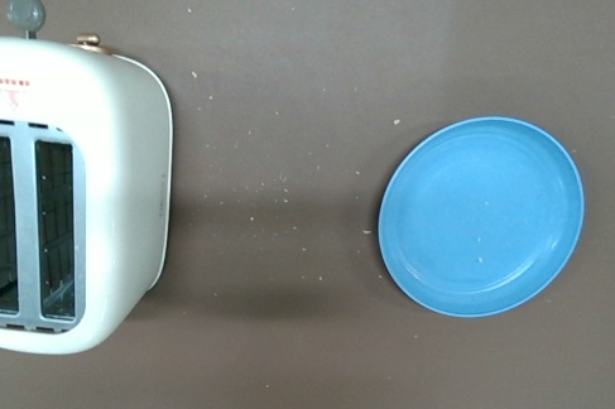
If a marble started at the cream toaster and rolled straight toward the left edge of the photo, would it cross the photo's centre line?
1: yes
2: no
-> 2: no
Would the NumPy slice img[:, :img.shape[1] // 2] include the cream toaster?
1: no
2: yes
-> 2: yes
